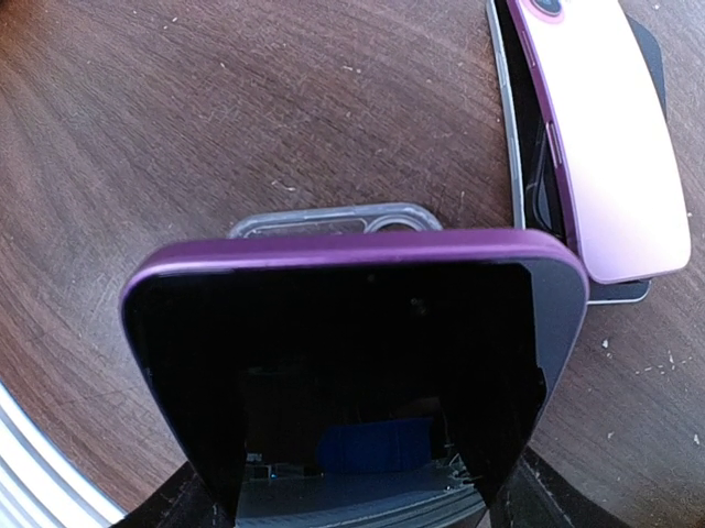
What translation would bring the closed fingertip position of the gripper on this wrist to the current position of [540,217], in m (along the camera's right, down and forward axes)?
(0.062, -0.070, 0.028)

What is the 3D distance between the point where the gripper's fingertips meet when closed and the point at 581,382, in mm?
99

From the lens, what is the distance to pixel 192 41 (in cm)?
13.7

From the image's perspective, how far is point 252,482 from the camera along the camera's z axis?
7.3 cm

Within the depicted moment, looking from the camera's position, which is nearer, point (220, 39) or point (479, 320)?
point (479, 320)

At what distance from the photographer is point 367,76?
0.452ft

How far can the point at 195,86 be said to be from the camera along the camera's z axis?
0.442 ft

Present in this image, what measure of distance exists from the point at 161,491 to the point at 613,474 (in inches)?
7.18

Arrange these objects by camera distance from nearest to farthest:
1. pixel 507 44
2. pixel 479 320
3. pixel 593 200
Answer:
pixel 479 320
pixel 593 200
pixel 507 44

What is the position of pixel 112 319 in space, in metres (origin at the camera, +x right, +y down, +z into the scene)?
(-0.097, 0.023, 0.125)

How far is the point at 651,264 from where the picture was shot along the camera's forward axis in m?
0.111

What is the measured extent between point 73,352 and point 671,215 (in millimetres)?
254

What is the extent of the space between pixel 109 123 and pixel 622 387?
0.256m

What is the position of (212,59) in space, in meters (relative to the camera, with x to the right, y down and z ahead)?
(-0.063, -0.087, 0.136)

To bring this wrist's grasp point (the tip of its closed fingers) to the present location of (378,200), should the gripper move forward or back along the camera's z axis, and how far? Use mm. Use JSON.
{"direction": "forward", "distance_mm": 41}

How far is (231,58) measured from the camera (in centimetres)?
13.6

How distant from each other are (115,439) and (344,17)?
206 millimetres

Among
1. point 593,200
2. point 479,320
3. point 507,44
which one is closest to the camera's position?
point 479,320

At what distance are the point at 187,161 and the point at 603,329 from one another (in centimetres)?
18.3

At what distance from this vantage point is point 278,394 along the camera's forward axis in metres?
0.056

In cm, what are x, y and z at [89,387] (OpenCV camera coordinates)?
(-11.2, 5.3, 12.2)

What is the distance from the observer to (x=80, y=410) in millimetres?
121

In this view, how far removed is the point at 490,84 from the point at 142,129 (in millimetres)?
148

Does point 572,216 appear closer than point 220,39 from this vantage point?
Yes

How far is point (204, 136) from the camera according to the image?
133 millimetres

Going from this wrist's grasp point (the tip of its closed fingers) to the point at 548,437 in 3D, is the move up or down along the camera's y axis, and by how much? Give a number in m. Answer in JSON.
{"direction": "down", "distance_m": 0.018}

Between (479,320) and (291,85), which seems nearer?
(479,320)
